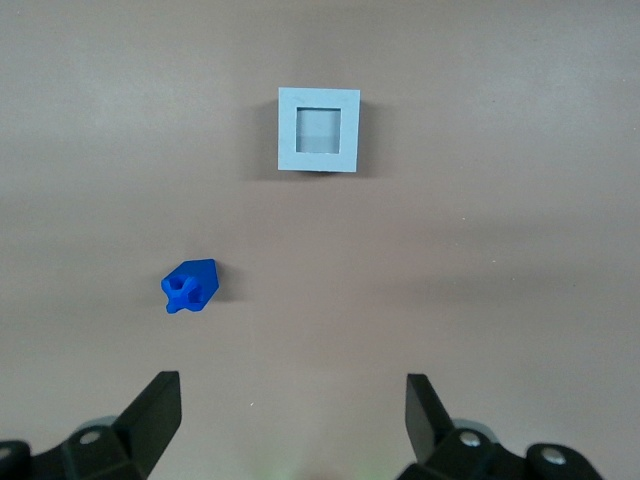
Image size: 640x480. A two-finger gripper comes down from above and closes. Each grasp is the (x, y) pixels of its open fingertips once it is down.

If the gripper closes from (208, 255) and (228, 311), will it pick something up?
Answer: No

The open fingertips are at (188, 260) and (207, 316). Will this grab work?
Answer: Yes

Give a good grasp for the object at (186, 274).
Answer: [[174, 262], [188, 317]]

